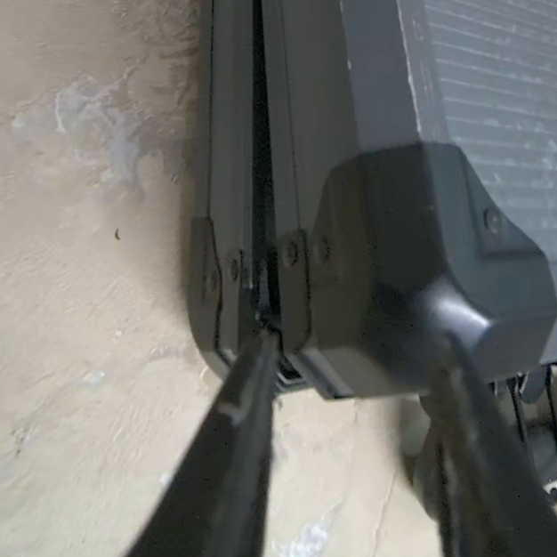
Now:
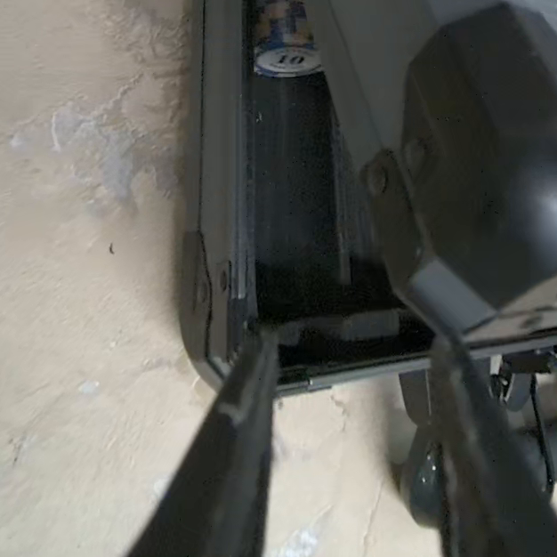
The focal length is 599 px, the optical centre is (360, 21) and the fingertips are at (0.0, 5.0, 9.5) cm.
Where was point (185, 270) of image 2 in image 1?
[193, 257]
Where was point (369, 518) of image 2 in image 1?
[381, 511]
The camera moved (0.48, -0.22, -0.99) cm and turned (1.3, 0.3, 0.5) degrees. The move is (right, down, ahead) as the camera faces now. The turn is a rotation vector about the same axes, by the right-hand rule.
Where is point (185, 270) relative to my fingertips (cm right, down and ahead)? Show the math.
Same point in image 1: (193, 257)
Lens distortion: small
Corrected for the turn = (193, 257) rotated by (-1.3, -0.3, -0.5) degrees = (190, 275)
Disparity in x = 190 - 185 = 5 px, too small to triangulate
Depth ≈ 21.5 cm
Right of the camera ≈ -6.3 cm
Down from the camera ≈ 8.4 cm
Offset = (right, down, depth) - fingertips = (-6.3, 8.4, 21.5) - (0.0, 5.0, 9.5) = (-6.3, 3.4, 12.0) cm
Would closing now pinch that exact spot? no
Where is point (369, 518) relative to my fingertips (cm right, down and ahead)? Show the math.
Same point in image 1: (381, 511)
Lens distortion: small
Corrected for the turn = (381, 511) rotated by (-1.3, -0.3, -0.5) degrees = (383, 534)
Disparity in y = 534 - 518 = 16 px
Pixels from centre = 534 - 21 = 513 px
Depth = (focal length × move down - pixels from centre × move ahead) / disparity = (599 × (-0.22) - 513 × (-0.99)) / 16 = (-131.78 - (-507.87)) / 16 = 376.09 / 16 = 23.5 cm
Right of the camera ≈ 0.4 cm
Down from the camera ≈ 18.3 cm
Offset = (right, down, depth) - fingertips = (0.4, 18.3, 23.5) - (0.0, 5.0, 9.5) = (0.4, 13.3, 14.0) cm
Would closing now pinch that exact spot? no
